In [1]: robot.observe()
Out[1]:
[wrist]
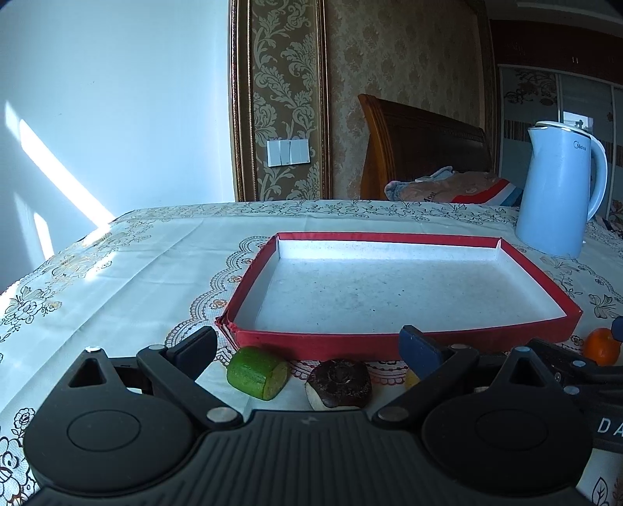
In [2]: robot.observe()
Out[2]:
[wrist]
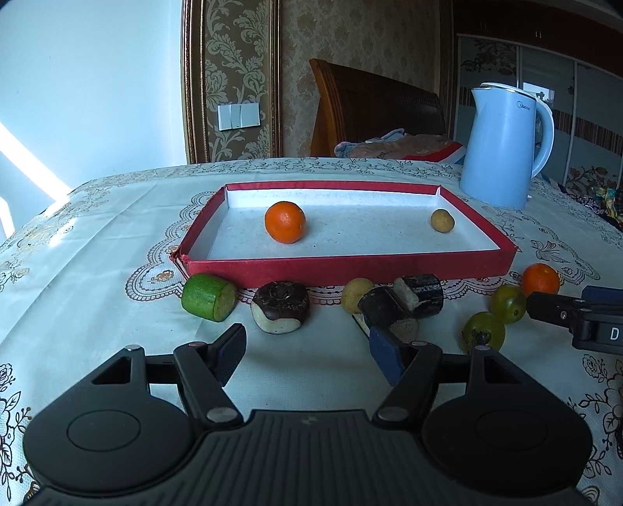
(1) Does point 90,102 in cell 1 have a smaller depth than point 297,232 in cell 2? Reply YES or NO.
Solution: NO
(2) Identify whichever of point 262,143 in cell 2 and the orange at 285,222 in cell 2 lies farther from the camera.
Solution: point 262,143 in cell 2
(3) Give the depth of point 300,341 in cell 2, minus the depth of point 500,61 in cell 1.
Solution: -213.5 centimetres
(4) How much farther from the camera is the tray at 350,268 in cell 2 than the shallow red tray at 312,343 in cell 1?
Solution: 3.5 centimetres
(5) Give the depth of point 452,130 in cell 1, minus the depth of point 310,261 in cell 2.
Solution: 144.1 centimetres
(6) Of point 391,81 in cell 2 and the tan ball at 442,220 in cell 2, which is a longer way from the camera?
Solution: point 391,81 in cell 2
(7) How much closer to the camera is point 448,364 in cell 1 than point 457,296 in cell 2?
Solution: 15.3 centimetres
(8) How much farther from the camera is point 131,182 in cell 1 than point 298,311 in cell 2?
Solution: 54.2 centimetres
